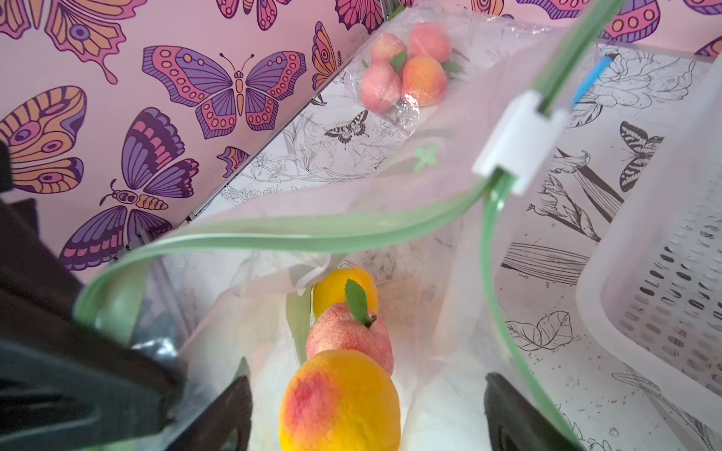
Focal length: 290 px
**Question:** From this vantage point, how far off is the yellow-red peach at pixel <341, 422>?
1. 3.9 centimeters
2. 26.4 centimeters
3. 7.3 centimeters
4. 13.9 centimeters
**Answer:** 4.

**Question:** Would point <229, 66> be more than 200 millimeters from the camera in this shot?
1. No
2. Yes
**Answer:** 2.

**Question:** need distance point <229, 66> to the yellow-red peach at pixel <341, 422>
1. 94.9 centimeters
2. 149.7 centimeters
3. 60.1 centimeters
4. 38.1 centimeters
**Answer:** 3.

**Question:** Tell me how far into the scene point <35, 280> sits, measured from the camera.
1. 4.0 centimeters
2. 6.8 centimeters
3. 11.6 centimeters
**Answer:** 2.

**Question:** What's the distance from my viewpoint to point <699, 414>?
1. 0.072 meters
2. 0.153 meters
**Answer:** 2.

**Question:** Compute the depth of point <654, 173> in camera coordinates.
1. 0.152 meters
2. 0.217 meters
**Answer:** 2.

